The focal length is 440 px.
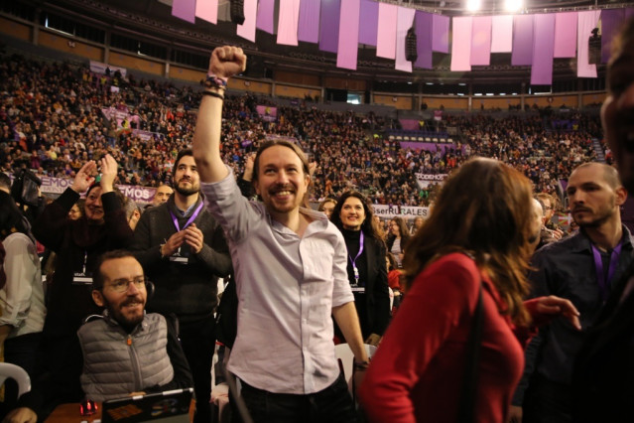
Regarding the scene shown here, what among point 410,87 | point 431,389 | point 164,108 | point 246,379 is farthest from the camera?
point 410,87

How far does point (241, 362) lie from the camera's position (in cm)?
158

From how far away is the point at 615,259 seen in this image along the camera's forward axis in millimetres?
2188

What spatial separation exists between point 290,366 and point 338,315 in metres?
0.40

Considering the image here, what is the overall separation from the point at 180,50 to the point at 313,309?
30.8 metres

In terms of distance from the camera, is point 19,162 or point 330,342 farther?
point 19,162

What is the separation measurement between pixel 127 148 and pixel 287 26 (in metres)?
8.50

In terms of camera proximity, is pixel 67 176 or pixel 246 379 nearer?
pixel 246 379

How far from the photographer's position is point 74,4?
78.8 feet

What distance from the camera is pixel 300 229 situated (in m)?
1.77

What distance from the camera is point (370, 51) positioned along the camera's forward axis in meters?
32.0

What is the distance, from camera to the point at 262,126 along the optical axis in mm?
27031

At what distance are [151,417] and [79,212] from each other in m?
2.58

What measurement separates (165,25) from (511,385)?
100 ft

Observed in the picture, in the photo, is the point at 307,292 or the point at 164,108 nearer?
the point at 307,292

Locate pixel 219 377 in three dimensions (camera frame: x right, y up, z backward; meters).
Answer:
(-0.89, -1.52, -3.98)

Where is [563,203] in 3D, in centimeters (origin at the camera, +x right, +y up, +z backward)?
(1136, 39, -2016)

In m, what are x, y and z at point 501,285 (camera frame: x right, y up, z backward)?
(0.46, -0.19, -1.10)

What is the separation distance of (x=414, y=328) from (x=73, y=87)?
23.7 metres

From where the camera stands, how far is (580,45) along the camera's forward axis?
1855cm

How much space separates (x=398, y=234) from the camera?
7148 millimetres

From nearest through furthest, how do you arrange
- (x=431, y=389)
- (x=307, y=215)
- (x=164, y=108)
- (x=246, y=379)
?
1. (x=431, y=389)
2. (x=246, y=379)
3. (x=307, y=215)
4. (x=164, y=108)

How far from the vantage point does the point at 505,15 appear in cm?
1903
